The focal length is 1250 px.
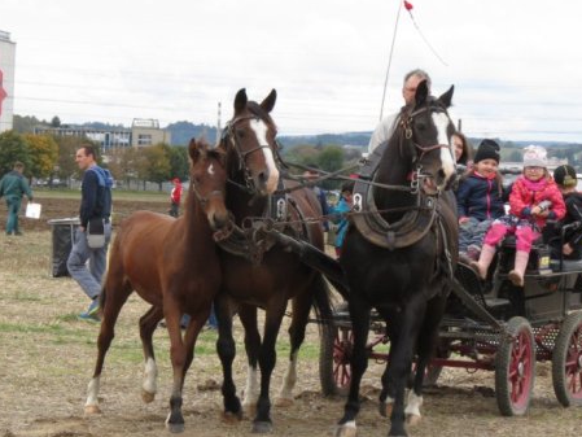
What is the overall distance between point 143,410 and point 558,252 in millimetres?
3754

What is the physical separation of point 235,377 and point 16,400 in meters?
2.45

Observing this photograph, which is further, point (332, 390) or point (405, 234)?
point (332, 390)

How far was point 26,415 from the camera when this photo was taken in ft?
30.5

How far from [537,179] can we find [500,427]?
2078mm

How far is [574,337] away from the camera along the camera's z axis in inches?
435

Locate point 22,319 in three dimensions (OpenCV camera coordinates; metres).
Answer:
(-3.25, 1.22, 15.18)

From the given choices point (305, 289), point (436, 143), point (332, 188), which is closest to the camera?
point (436, 143)

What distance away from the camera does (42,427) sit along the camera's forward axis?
345 inches

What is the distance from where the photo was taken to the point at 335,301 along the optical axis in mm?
10807

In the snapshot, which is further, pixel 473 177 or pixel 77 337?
pixel 77 337

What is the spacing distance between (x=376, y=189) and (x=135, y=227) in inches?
86.2

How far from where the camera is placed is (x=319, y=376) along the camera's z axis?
1159 cm

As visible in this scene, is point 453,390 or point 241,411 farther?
point 453,390

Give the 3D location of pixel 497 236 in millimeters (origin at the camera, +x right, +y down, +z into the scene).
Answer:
(1674, 147, 10140)

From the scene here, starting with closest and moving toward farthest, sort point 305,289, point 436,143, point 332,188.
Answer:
point 436,143 < point 305,289 < point 332,188

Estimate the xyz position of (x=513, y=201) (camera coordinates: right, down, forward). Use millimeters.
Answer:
(1839, -139, 10291)

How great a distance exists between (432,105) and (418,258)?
1073 millimetres

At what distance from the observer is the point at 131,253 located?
9.82 meters

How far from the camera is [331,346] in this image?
10665 millimetres

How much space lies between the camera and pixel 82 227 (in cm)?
1562

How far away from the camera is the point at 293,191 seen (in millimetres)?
10006

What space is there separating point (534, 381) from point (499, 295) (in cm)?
140
